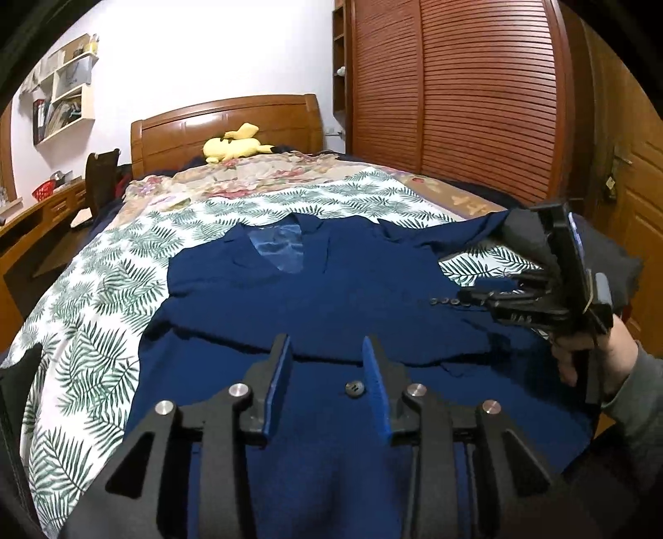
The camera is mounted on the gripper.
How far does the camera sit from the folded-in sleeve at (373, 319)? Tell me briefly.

30.5 cm from the camera.

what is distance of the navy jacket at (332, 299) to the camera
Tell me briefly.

About 35.0 cm from the camera.

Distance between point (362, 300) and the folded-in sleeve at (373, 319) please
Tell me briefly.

approx 4.4 cm

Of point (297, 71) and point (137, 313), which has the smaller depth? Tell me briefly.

It looks like point (137, 313) is nearer.

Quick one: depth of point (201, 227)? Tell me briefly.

I'd say 63.0 cm.

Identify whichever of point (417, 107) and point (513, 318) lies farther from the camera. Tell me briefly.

That would be point (417, 107).

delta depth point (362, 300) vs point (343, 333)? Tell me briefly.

5.6 cm, approximately.

